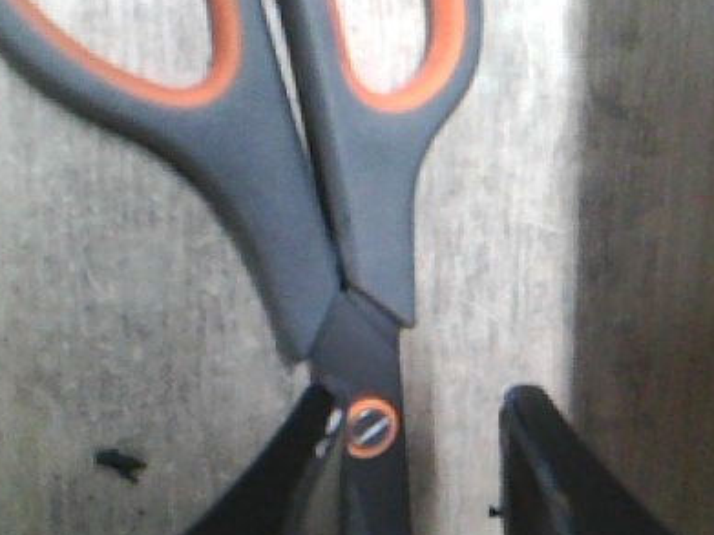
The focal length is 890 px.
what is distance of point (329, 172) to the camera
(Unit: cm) I'd say 15.8 centimetres.
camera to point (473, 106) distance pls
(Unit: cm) That's 17.0 centimetres.
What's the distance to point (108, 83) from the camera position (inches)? Its depth is about 5.6 inches.
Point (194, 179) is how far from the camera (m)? Estimated at 0.153 metres.
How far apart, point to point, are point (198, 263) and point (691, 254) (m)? approx 0.106 metres
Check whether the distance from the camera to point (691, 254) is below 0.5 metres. Yes.
